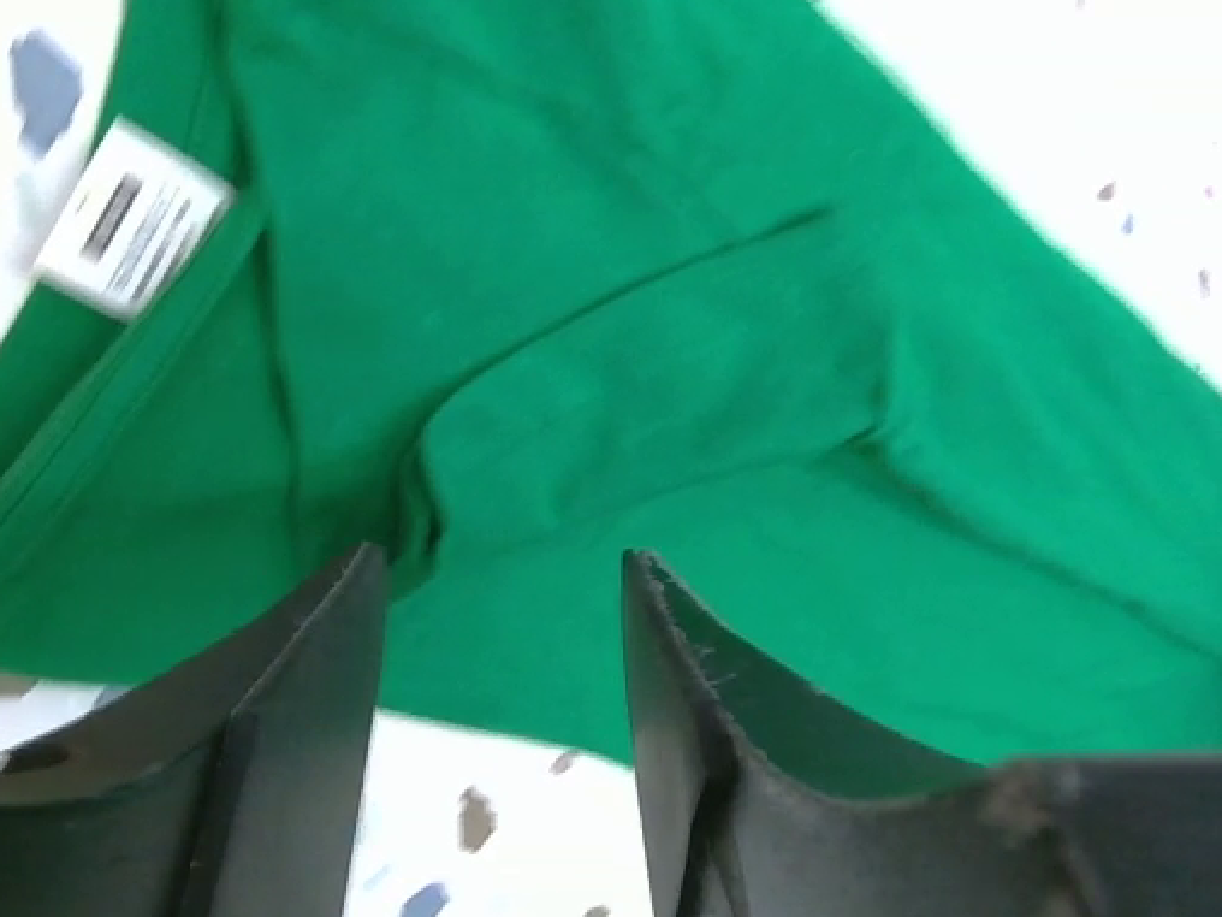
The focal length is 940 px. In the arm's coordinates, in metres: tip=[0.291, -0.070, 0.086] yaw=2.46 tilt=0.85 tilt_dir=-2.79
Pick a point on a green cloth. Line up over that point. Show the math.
Green cloth: pixel (592, 263)
Spot straight below the gripper: (345, 476)
Gap right in the picture ≈ 0.065 m
Gap up in the picture ≈ 0.048 m
Picture right, in the arm's axes = (cos(yaw), sin(yaw)) = (cos(2.46), sin(2.46)) = (-0.777, 0.630)
Picture up, in the arm's axes = (-sin(yaw), cos(yaw)) = (-0.630, -0.777)
Move = gap right × picture right + gap up × picture up = 0.065 × (-0.777, 0.630) + 0.048 × (-0.630, -0.777) = (-0.081, 0.004) m
New position = tip + move = (0.291, -0.070) + (-0.081, 0.004) = (0.210, -0.066) m
Distance to move = √((-0.081)² + 0.004²) = 0.081 m
Lined up to begin with (within 0.02 m)? 0.081 ≥ 0.02, so no
